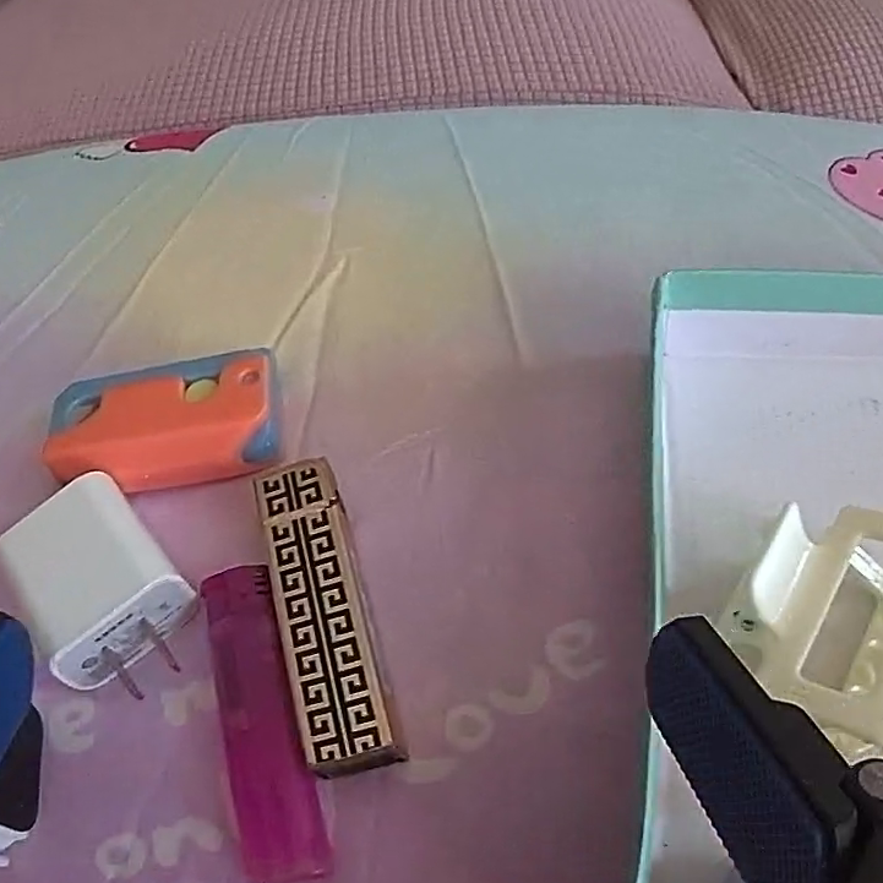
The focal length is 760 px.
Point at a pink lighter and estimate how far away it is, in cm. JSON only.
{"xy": [262, 740], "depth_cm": 15.8}
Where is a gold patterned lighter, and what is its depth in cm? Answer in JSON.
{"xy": [326, 623], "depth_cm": 16.7}
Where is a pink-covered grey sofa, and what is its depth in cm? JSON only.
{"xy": [442, 50], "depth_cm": 38.1}
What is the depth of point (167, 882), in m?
0.145
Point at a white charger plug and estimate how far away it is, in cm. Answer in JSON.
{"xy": [97, 594], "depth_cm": 17.4}
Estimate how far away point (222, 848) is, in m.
0.149
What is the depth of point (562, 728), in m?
0.150
